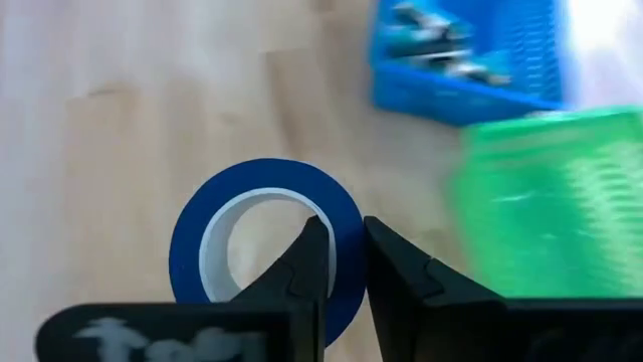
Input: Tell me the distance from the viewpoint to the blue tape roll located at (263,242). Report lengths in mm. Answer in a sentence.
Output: From the viewpoint of this photo, the blue tape roll located at (263,242) is 195 millimeters away.
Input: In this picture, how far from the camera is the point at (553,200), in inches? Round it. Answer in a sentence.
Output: The point at (553,200) has a depth from the camera of 9 inches.
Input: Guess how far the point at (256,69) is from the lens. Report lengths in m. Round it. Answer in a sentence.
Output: The range from the camera to the point at (256,69) is 0.24 meters.
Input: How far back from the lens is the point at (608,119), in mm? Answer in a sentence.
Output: From the lens, the point at (608,119) is about 183 millimeters away.
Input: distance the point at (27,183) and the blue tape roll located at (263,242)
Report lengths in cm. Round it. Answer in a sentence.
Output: From the point at (27,183) to the blue tape roll located at (263,242) it is 15 centimeters.
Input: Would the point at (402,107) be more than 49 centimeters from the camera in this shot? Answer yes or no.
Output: No
